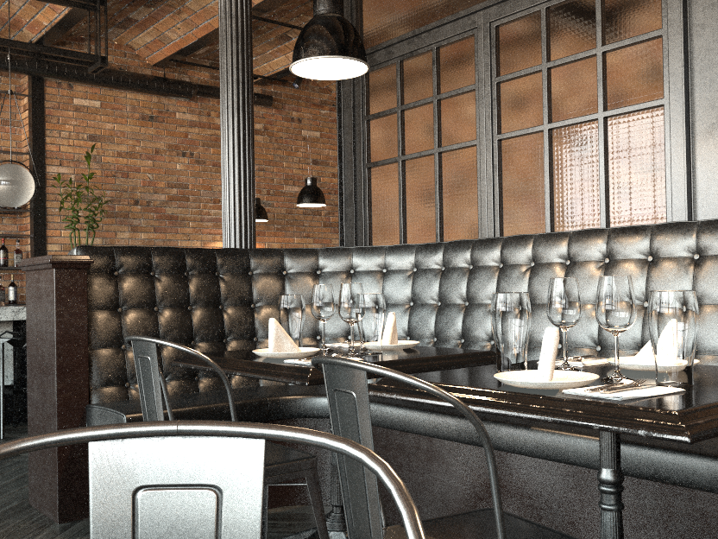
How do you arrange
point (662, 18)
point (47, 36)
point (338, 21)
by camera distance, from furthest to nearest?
1. point (47, 36)
2. point (662, 18)
3. point (338, 21)

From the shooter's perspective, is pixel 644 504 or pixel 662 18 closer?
pixel 644 504

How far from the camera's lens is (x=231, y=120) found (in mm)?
4523

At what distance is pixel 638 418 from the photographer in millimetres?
1365

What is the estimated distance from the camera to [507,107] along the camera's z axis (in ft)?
13.2

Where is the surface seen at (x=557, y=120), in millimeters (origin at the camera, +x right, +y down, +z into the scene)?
(969, -728, 3763)

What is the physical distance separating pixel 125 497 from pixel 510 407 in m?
1.00

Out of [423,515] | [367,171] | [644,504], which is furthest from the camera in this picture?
[367,171]

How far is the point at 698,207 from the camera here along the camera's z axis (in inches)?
126

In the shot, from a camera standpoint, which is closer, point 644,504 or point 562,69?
point 644,504

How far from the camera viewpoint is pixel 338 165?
16.6 feet

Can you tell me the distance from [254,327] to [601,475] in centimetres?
236

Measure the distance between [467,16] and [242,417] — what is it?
2.46 m

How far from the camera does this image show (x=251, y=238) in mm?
4557

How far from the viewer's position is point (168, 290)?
3707mm

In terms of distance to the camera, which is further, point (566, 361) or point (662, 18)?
point (662, 18)

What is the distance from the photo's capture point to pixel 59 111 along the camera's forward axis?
25.6 feet

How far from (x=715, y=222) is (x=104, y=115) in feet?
22.5

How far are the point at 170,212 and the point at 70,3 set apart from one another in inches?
105

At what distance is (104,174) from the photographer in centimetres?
809

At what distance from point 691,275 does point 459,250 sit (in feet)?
3.81

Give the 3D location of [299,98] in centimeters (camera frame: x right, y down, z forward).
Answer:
(-76, -216, 970)

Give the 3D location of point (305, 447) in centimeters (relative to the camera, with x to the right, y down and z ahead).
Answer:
(-24, 81, 348)
